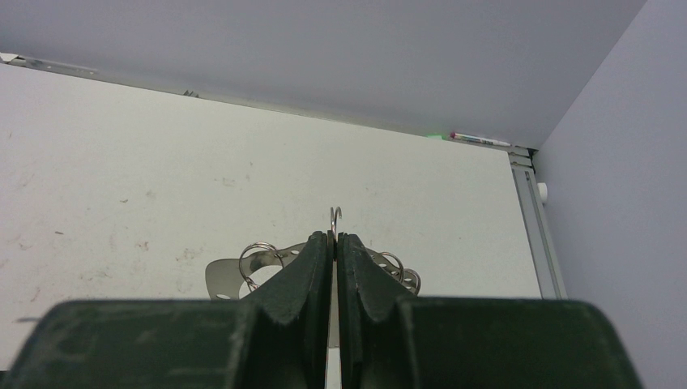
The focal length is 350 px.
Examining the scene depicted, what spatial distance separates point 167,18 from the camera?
0.65 m

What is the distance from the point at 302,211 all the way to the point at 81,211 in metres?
0.33

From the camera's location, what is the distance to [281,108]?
748mm

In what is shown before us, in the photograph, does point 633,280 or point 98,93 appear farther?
point 98,93

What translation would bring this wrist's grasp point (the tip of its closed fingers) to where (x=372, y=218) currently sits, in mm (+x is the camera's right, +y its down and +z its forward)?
(54, 22, 426)

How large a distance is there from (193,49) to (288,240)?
44.5cm

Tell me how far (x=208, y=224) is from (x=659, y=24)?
2.324 feet

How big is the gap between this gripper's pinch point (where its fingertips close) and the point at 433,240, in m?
0.44

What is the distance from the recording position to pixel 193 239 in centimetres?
51.7

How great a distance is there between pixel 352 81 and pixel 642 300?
0.56m

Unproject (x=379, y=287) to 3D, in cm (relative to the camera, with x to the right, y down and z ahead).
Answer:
(1.0, 2.3, 8.7)

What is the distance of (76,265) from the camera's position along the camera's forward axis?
0.47 meters

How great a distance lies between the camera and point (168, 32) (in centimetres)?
67.0

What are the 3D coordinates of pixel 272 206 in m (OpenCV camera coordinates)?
(-0.111, 0.020, 0.571)

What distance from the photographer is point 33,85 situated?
2.296 feet

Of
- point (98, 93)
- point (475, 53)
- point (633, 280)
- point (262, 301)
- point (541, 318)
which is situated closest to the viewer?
point (541, 318)

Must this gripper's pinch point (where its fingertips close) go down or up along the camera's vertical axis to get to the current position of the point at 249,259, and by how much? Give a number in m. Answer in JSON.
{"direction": "down", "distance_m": 0.076}

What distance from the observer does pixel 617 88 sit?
1.783 ft

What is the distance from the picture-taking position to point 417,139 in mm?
715

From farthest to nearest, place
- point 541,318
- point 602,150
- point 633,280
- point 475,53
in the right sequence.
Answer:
1. point 475,53
2. point 602,150
3. point 633,280
4. point 541,318

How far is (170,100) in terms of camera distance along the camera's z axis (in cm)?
71.2

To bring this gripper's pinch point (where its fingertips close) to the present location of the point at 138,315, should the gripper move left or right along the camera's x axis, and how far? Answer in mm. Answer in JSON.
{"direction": "left", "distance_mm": 16}

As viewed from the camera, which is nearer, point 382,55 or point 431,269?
point 431,269

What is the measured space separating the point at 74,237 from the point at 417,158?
0.58m

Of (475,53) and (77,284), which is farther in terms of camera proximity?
(475,53)

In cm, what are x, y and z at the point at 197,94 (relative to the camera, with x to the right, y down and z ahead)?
(-30.8, -21.4, 75.2)

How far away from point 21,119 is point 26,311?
403mm
